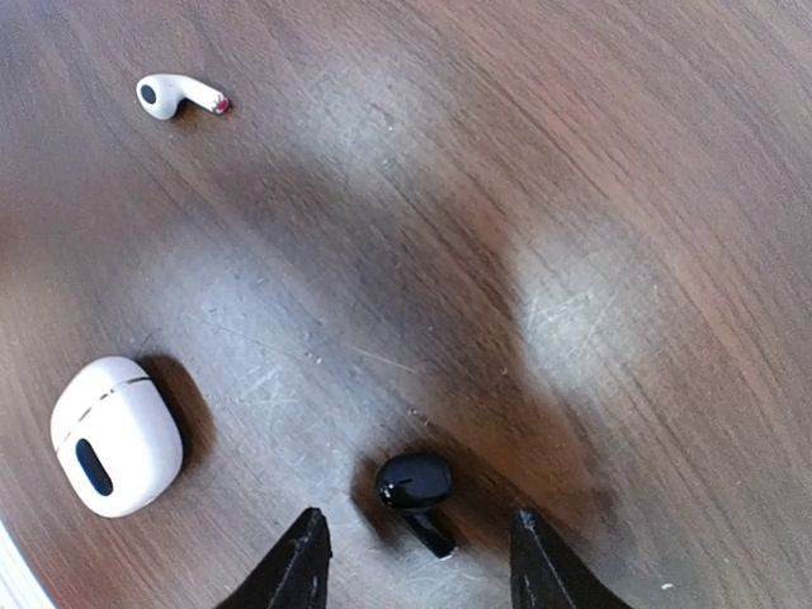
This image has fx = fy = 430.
**gap between jaw tips and the white charging case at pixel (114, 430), in centimeters?**
Approx. 8.7 cm

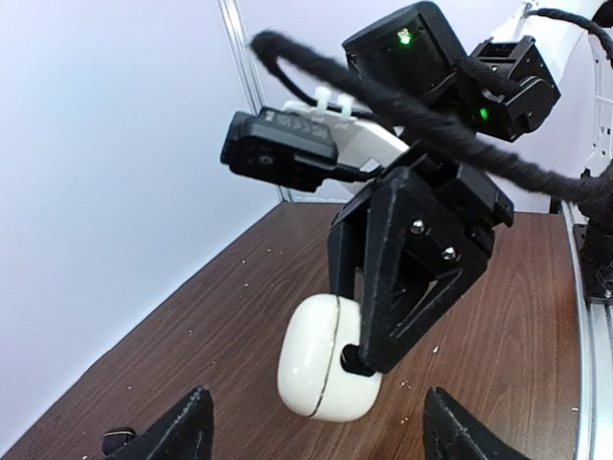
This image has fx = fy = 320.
**gap between jaw tips and the white earbud, in centimeters?**
Approx. 2.1 cm

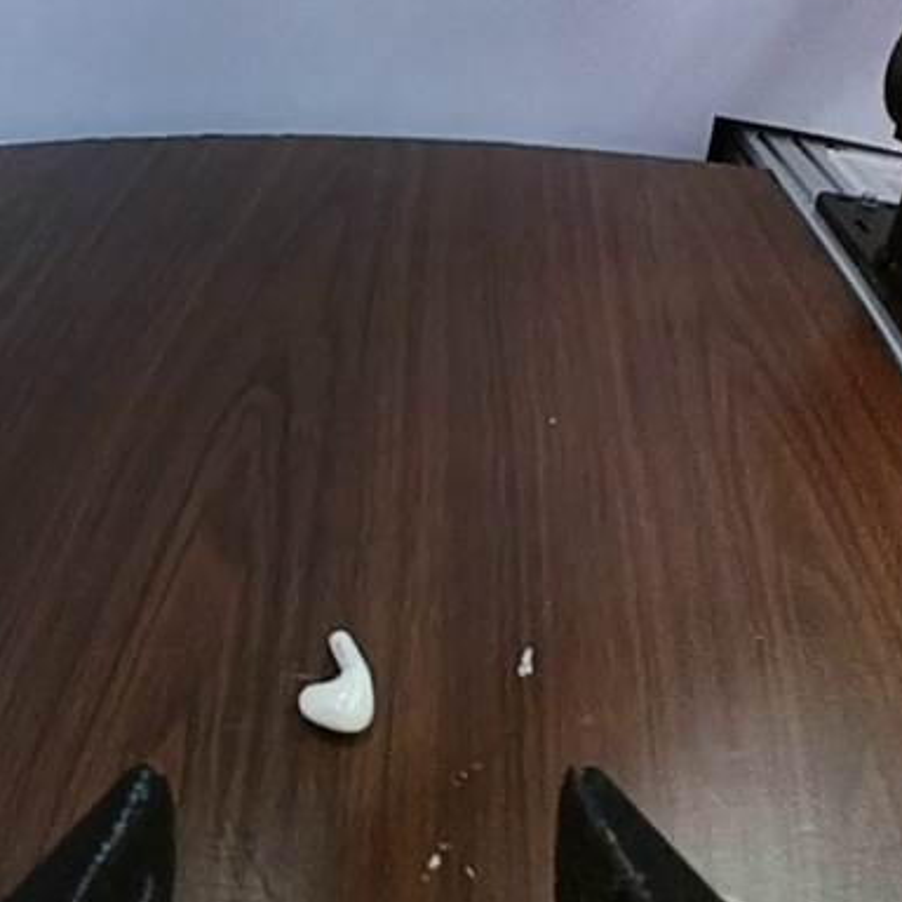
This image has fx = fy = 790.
**gap between jaw tips and the white stemmed earbud, in centimeters?**
Approx. 9.5 cm

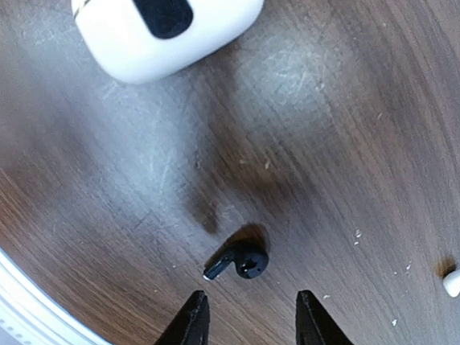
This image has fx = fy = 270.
**gap between jaw tips and the black earbud, in centimeters?**
Approx. 2.2 cm

